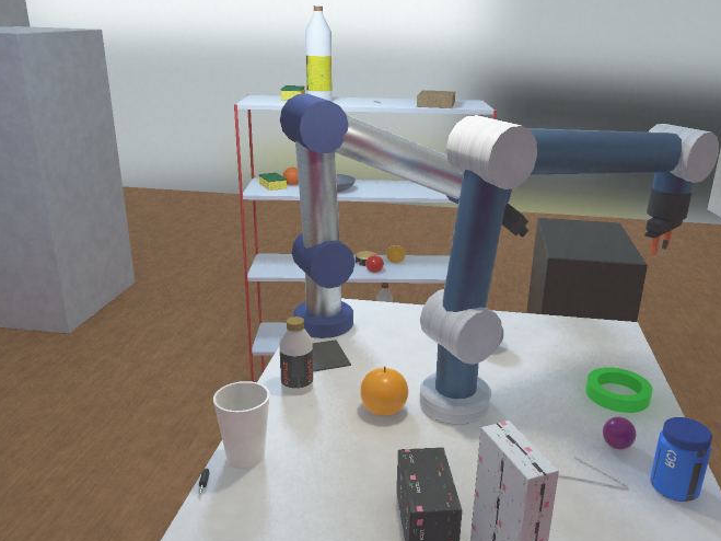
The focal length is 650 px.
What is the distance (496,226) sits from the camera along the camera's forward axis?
0.963 m

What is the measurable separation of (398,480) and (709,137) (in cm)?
81.3

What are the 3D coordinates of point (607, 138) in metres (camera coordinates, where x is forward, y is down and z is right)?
(1.037, -0.215, 0.403)

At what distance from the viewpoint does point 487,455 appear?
726mm

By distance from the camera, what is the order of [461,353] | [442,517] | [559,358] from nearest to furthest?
[442,517], [461,353], [559,358]

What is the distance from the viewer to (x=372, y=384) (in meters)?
1.044

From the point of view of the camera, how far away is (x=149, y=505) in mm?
2214

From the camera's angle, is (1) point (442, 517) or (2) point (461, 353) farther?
(2) point (461, 353)

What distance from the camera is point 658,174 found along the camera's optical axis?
118.8 centimetres

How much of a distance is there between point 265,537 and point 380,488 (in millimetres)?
172

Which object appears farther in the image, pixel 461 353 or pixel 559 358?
pixel 559 358

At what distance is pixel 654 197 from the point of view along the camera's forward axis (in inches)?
47.25

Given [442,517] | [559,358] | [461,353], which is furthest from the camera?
[559,358]

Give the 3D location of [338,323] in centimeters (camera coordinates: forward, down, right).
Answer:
(131.8, 10.8, -4.3)

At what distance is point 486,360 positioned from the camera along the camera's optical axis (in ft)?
4.071

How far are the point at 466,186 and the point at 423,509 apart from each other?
457mm

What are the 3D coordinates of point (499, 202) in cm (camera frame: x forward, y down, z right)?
(95.0, -10.1, 20.6)

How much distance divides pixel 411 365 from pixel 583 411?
1.051 feet

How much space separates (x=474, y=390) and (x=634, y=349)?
42.5 centimetres

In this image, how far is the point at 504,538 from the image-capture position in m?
0.711

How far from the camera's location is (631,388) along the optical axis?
1147mm

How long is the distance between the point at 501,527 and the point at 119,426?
2235 millimetres
